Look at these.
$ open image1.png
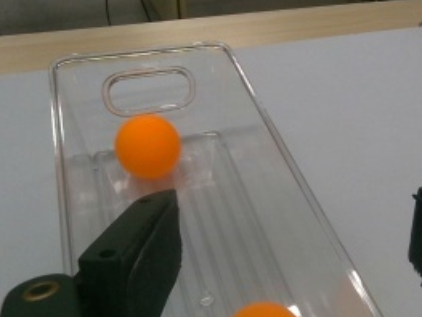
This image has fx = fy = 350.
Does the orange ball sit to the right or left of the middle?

Left.

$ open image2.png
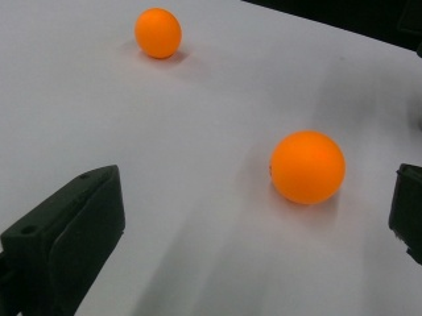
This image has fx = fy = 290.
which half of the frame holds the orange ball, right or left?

Right.

